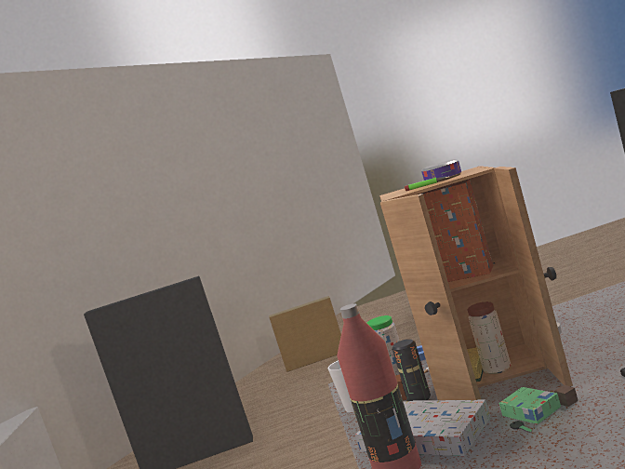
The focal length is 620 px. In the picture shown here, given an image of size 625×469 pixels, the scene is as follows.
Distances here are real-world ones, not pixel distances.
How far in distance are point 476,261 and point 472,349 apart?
0.778 ft

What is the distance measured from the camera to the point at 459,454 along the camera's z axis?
1074 millimetres

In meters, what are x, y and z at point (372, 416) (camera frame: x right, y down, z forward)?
(0.103, 0.310, 1.048)

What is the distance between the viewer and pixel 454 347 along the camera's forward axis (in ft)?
4.03

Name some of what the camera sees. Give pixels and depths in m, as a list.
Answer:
- bottle (375, 395): 1.041 m
- box (530, 405): 1.114 m
- can (411, 370): 1.325 m

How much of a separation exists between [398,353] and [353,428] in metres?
0.19

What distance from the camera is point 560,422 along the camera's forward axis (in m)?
1.08

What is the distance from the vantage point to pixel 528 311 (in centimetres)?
130.9

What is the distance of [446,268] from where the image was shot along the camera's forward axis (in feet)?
4.45

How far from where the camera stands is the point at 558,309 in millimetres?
1638

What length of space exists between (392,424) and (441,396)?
29.4 centimetres

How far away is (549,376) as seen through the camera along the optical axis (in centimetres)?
126.7

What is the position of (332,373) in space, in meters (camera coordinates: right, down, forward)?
(0.047, 0.316, 1.398)

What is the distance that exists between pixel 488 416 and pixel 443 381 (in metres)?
0.14

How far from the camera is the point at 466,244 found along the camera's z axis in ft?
4.35
